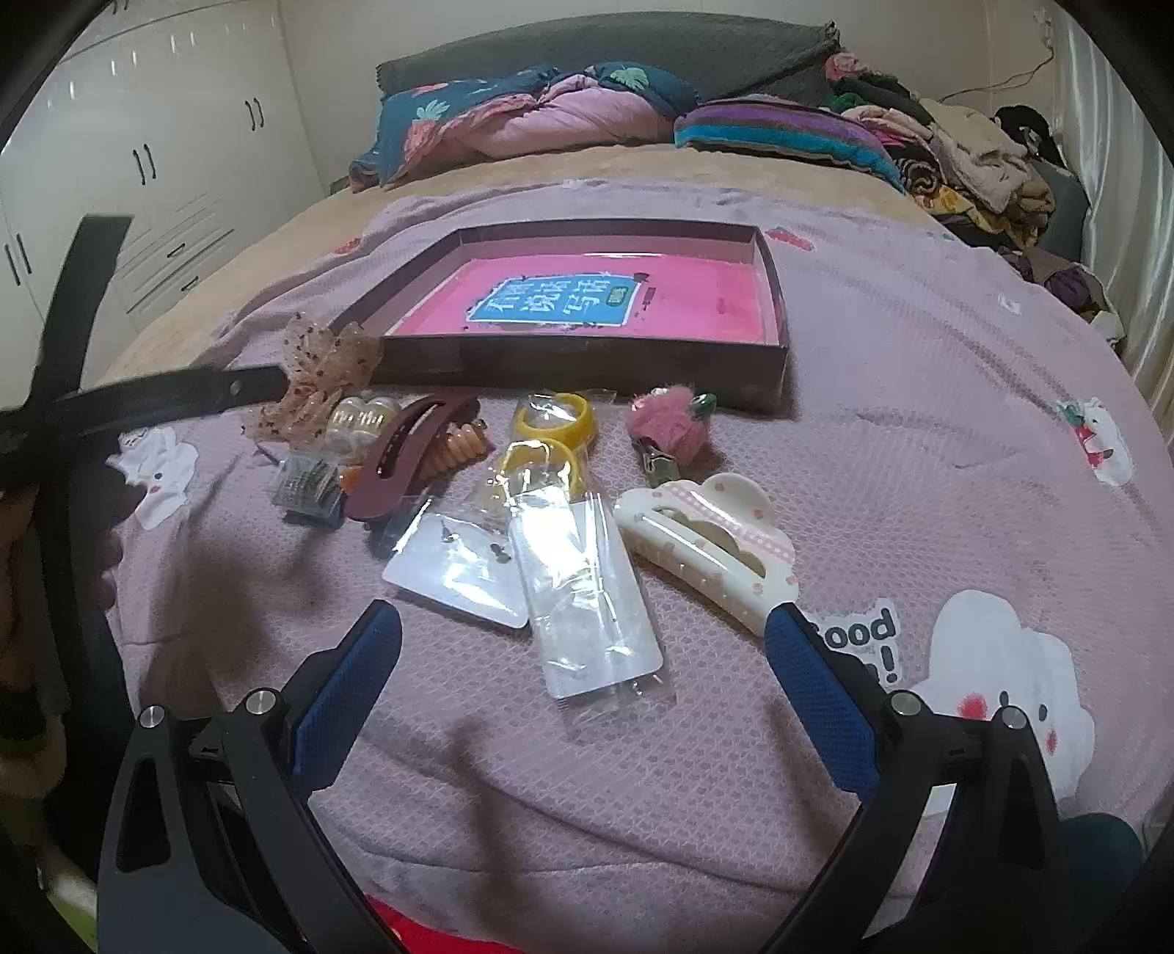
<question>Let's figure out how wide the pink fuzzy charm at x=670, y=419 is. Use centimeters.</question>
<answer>3.5 cm</answer>
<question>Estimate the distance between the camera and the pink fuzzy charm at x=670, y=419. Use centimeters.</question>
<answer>18.4 cm</answer>
